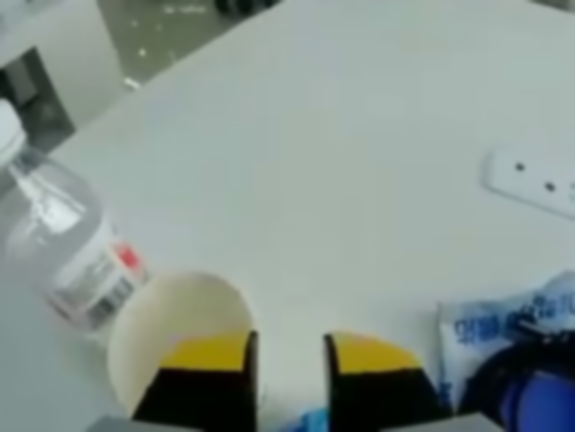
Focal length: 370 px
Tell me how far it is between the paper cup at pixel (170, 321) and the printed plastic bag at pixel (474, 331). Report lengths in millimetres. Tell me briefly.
roughly 162 millimetres
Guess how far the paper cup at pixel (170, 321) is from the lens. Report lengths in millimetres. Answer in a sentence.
It's roughly 155 millimetres from the lens.
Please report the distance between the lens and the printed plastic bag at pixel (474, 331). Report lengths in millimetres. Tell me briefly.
About 189 millimetres.
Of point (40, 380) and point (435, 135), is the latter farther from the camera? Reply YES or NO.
YES.
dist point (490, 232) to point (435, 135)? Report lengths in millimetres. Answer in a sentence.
That's roughly 118 millimetres.
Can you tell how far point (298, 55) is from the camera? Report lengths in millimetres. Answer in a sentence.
Point (298, 55) sits about 467 millimetres away.
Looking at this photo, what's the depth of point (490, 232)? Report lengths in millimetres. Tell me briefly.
Close to 249 millimetres.
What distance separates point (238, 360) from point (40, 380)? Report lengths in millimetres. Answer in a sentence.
The distance is about 225 millimetres.
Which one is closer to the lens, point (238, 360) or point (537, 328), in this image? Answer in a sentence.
The nearer one is point (238, 360).
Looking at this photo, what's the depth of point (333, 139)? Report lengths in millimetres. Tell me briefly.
Estimated at 340 millimetres.
